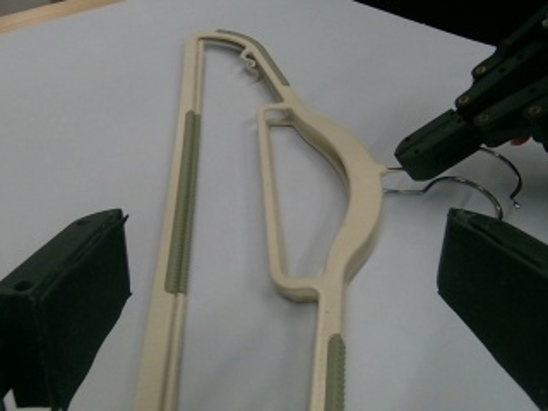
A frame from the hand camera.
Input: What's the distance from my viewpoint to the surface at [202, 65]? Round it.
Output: approx. 0.33 meters
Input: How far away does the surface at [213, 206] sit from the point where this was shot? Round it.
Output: approx. 0.22 meters
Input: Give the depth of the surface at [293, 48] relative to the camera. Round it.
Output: approx. 0.38 meters
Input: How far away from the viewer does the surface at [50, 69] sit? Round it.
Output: approx. 0.30 meters
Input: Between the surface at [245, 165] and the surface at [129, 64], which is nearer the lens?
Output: the surface at [245, 165]
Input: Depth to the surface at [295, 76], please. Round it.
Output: approx. 0.34 meters
